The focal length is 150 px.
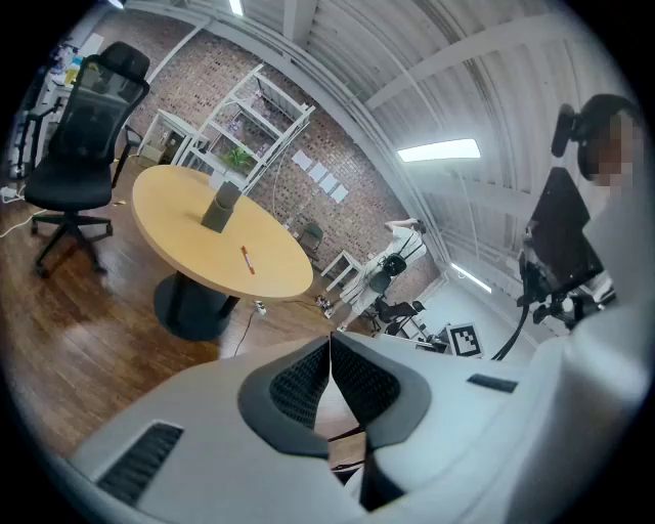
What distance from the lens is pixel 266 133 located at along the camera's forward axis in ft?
6.24

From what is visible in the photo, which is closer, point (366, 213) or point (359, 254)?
point (366, 213)

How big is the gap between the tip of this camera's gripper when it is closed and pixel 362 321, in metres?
2.99

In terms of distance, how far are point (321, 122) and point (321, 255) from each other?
2.42 metres

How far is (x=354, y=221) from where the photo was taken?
9.787ft

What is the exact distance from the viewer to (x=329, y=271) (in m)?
3.35

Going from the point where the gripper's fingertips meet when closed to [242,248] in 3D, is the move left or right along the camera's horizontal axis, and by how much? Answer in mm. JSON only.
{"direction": "left", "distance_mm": 336}

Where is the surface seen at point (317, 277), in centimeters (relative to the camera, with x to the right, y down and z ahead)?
(-21.2, 30.4, 289.9)

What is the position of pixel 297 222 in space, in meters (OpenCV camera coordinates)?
(-0.574, -0.714, 2.726)

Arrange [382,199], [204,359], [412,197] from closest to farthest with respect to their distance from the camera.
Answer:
[204,359] → [412,197] → [382,199]

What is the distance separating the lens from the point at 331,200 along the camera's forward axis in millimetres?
2675

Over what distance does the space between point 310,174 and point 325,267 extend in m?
1.85

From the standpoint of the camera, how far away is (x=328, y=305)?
2.21 metres

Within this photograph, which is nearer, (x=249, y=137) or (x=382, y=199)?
(x=249, y=137)

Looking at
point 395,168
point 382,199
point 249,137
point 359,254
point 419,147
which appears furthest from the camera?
point 359,254

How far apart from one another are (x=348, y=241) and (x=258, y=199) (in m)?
1.88

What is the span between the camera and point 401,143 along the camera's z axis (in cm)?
217.6

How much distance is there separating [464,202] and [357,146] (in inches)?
82.19

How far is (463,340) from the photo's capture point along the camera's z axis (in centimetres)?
18.9

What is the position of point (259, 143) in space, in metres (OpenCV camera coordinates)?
(-1.085, -1.847, 1.951)

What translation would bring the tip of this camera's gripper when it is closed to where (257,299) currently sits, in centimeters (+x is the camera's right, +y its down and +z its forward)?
(-22.1, 5.9, 32.0)

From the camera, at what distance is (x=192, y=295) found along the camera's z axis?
88.8cm

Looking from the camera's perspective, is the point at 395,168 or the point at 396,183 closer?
the point at 395,168

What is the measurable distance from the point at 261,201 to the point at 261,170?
1.652 feet

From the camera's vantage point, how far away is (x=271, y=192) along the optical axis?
2.37 meters

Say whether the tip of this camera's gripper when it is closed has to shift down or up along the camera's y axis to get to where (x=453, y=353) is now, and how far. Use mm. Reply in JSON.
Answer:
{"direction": "down", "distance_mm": 87}

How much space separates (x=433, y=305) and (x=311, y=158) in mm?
4953
